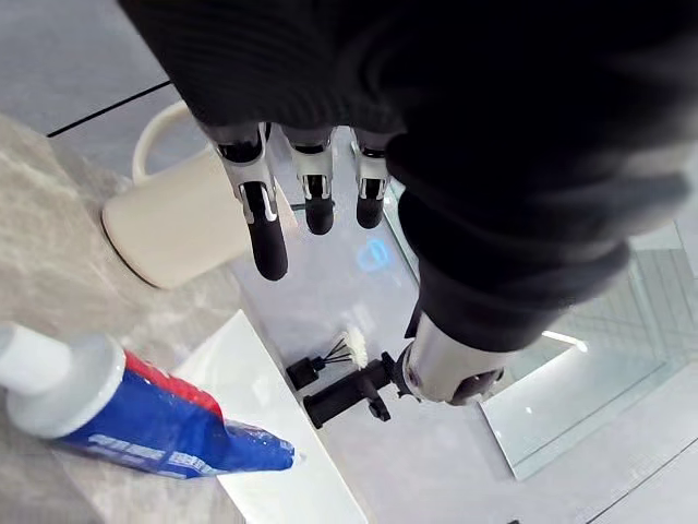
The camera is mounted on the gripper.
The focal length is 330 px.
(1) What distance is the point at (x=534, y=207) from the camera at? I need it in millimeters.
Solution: That's 49 millimeters.
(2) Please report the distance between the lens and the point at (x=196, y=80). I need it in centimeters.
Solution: Close to 6.6 centimeters.
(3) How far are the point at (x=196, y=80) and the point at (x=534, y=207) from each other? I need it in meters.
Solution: Close to 0.067 meters.
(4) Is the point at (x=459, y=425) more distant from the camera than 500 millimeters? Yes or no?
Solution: yes
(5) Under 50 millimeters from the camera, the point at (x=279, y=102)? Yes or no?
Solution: no
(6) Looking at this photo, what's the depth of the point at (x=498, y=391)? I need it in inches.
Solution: Estimated at 29.0 inches.
